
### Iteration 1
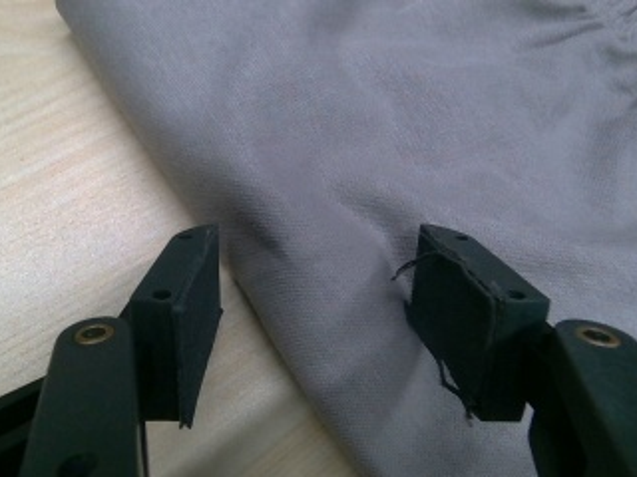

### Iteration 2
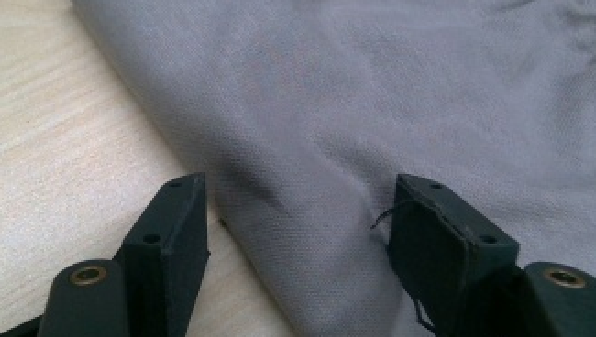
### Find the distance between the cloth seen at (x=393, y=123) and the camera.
The cloth seen at (x=393, y=123) sits about 11.3 centimeters away.

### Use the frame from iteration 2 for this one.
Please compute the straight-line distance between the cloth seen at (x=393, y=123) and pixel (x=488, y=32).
That's roughly 6.4 centimeters.

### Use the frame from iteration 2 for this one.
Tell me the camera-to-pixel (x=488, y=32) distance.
Estimated at 14.8 centimeters.

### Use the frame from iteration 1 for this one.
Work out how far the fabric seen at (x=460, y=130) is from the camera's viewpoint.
12.3 centimeters or so.

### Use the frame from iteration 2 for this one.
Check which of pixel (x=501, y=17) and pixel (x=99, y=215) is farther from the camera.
It's pixel (x=501, y=17).

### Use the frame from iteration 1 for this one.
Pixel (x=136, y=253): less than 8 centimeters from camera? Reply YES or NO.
NO

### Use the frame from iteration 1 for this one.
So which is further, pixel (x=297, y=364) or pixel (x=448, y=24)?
Pixel (x=448, y=24) lies farther out.

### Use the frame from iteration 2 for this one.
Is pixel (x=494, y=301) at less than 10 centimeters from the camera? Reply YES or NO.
YES

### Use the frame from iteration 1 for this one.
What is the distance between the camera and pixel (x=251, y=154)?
9.6 centimeters, roughly.

